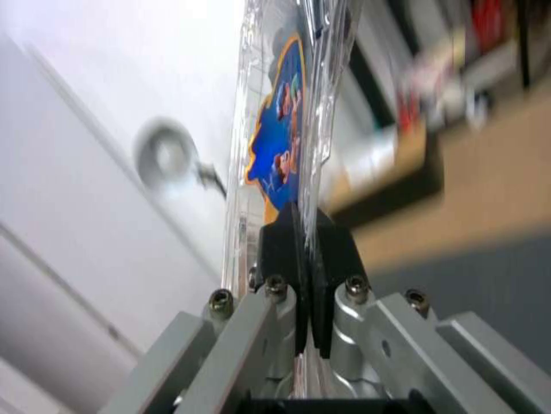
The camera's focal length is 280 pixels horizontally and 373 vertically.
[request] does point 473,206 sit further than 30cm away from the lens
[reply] Yes.
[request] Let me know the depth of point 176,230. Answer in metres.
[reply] 1.29
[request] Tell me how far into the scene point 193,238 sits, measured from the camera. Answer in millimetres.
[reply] 1318
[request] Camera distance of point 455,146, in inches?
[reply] 21
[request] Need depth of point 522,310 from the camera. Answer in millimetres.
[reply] 304
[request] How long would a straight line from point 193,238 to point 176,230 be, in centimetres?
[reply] 8
